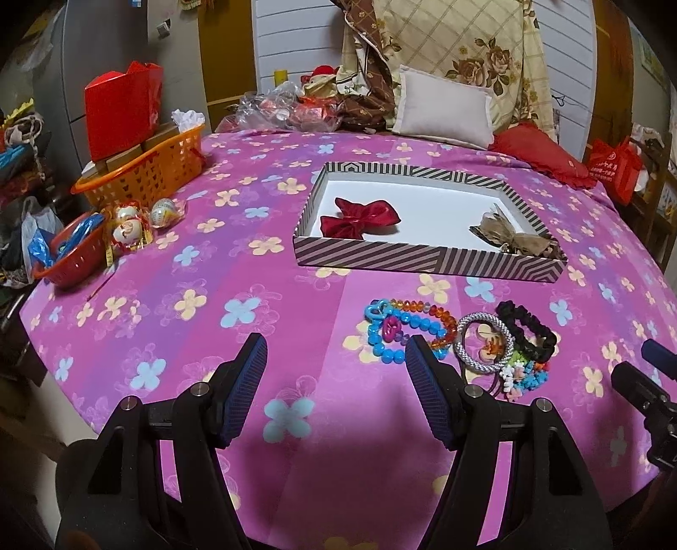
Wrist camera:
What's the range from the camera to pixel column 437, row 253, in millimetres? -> About 240 millimetres.
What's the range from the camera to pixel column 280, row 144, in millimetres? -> About 647 millimetres.
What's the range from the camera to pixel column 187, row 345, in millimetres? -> About 204 millimetres.
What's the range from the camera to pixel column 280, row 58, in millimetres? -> About 912 millimetres.
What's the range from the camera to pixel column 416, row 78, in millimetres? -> About 819 millimetres.
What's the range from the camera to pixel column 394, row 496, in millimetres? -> About 118 millimetres.
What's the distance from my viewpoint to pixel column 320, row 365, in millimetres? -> About 193 millimetres.
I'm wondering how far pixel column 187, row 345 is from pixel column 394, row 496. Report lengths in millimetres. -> About 206 millimetres.
